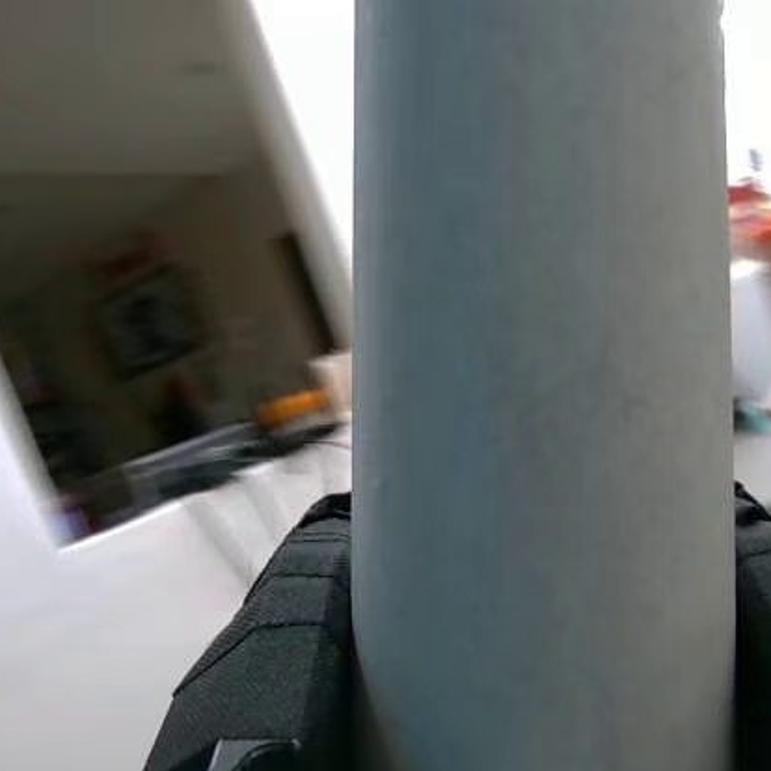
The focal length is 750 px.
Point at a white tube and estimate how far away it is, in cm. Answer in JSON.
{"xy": [546, 554], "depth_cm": 5.9}
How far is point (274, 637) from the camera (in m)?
0.07
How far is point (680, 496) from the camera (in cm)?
6.3
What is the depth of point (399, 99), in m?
0.06
